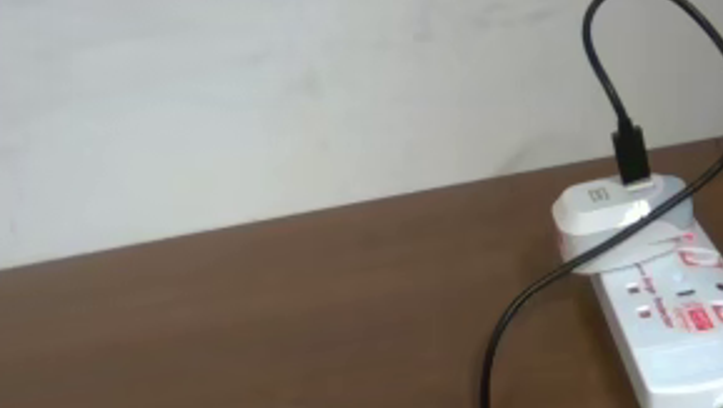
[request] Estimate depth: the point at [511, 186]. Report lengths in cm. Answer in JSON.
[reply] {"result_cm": 61.4}
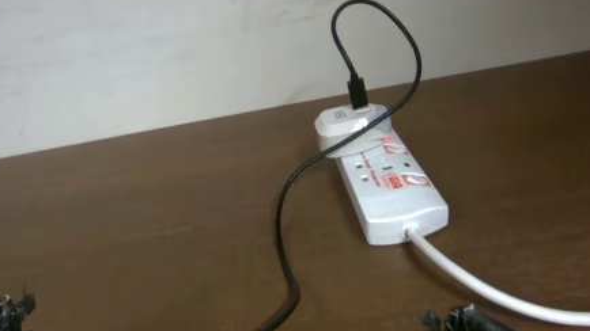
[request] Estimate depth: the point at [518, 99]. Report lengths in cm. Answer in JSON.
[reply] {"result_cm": 55.1}
